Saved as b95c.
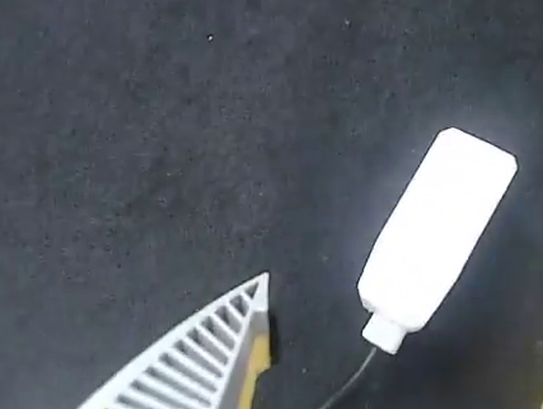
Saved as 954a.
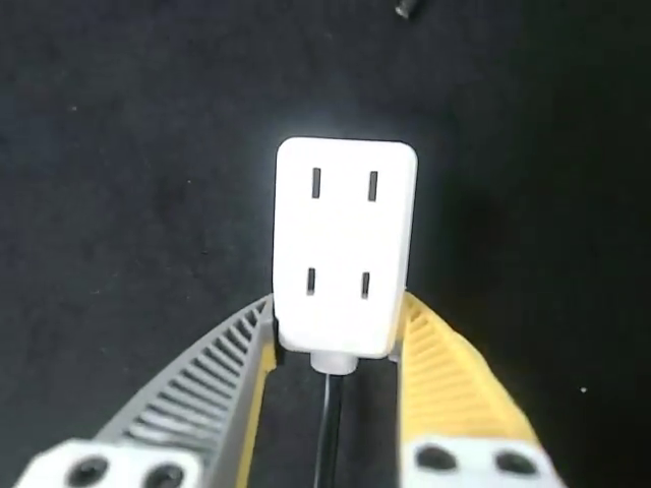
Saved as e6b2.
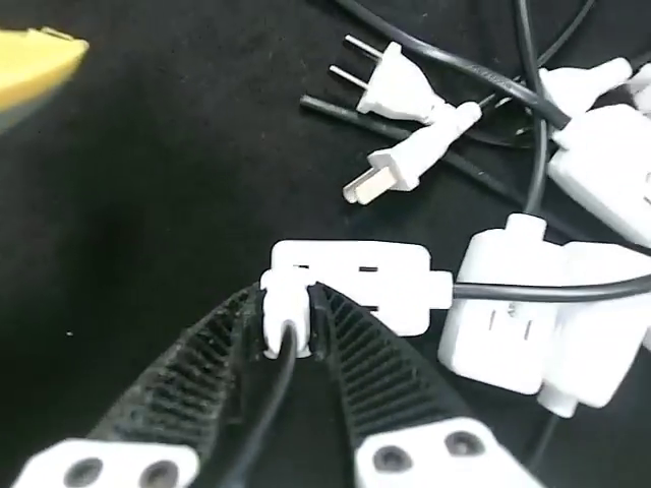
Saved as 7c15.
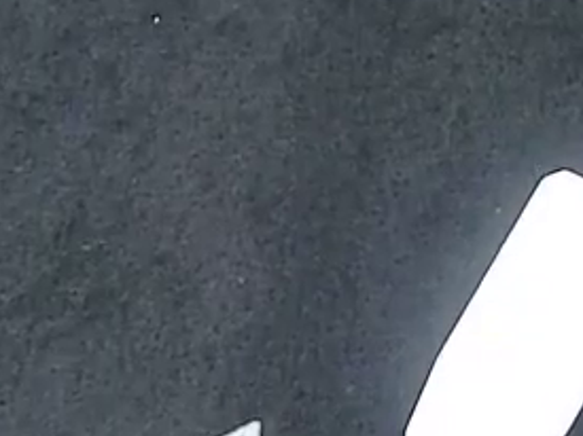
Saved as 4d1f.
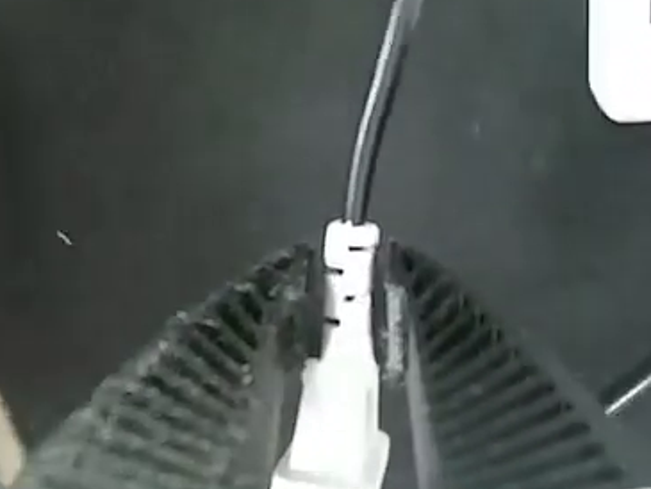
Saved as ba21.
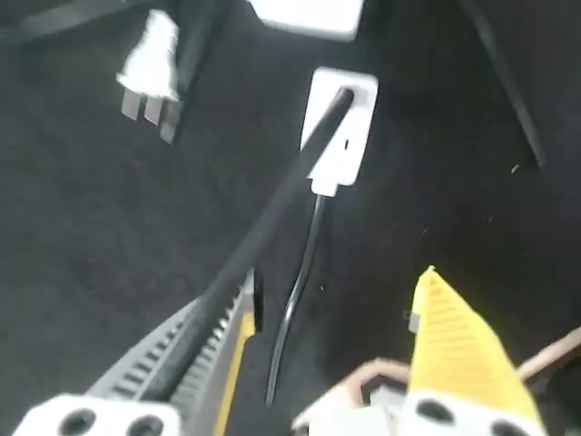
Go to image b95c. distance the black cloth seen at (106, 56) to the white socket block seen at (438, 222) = 12.7 cm
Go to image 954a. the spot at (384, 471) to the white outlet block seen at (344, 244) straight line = 7.6 cm
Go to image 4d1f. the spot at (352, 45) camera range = 16.6 cm
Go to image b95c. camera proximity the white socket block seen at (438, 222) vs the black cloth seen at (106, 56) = the white socket block
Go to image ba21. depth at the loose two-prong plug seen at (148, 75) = 20.3 cm
